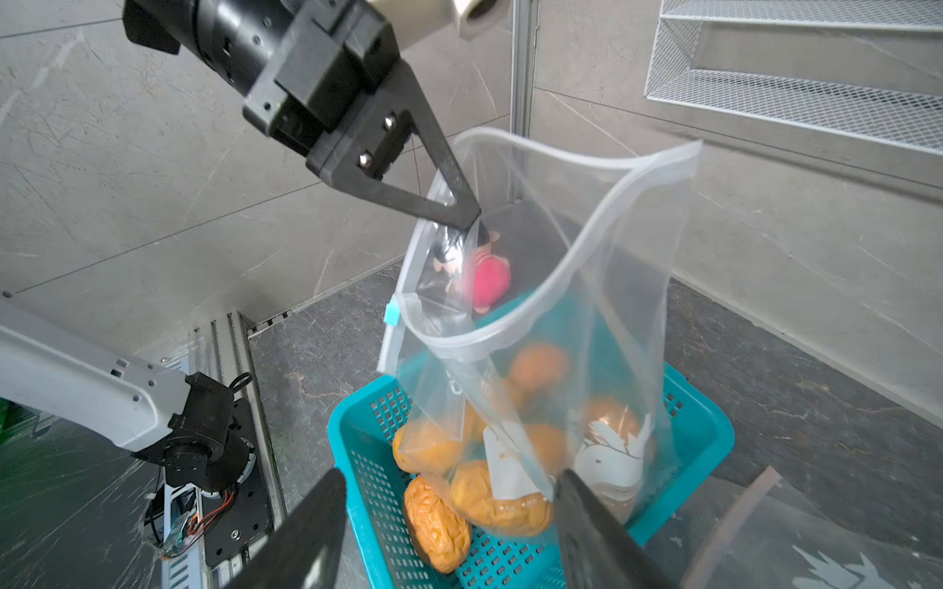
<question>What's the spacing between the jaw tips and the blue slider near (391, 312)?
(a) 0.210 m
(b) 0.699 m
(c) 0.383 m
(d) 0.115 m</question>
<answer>d</answer>
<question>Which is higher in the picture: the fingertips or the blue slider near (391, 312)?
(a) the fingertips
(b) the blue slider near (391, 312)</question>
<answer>b</answer>
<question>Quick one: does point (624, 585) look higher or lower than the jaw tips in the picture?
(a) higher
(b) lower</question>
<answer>b</answer>
